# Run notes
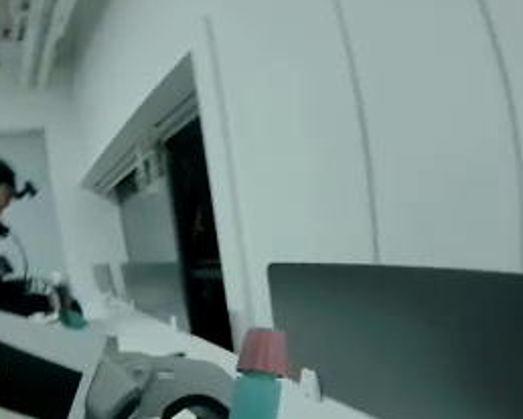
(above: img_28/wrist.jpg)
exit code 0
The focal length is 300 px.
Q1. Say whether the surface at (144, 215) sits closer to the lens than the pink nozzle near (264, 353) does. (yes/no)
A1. no

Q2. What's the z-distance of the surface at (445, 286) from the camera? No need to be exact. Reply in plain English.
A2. The photo places the surface at (445, 286) at a depth of 315 millimeters.

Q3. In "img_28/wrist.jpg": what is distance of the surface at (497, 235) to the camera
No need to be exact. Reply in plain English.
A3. Looking through the camera, the surface at (497, 235) is about 481 millimeters away.

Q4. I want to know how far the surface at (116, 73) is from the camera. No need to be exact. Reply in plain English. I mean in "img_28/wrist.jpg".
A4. In camera coordinates, the surface at (116, 73) has a depth of 1659 millimeters.

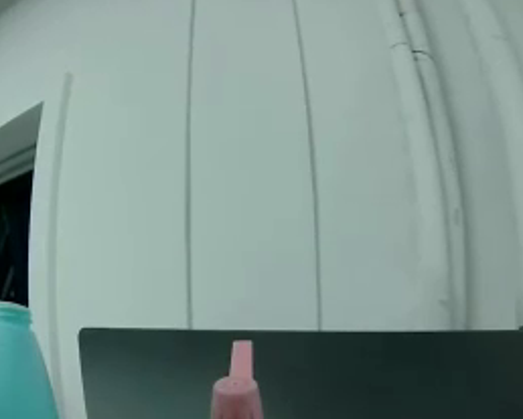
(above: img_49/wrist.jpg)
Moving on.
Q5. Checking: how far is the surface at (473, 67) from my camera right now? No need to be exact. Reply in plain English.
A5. The surface at (473, 67) lies at roughly 638 millimeters from the camera.

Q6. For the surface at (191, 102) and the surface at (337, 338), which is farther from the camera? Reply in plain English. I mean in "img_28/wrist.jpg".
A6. Of the pair the surface at (191, 102) and the surface at (337, 338), the one farther out is the surface at (191, 102).

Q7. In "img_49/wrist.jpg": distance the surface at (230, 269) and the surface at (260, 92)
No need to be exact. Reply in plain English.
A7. The surface at (260, 92) lies at a distance from the surface at (230, 269) of about 433 millimeters.

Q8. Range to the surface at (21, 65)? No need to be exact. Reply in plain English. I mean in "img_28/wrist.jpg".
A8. By my estimate, the surface at (21, 65) is 2027 millimeters from the camera.

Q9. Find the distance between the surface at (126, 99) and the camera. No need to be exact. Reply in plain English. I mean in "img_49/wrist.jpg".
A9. The surface at (126, 99) appears at a camera distance of 855 millimeters.

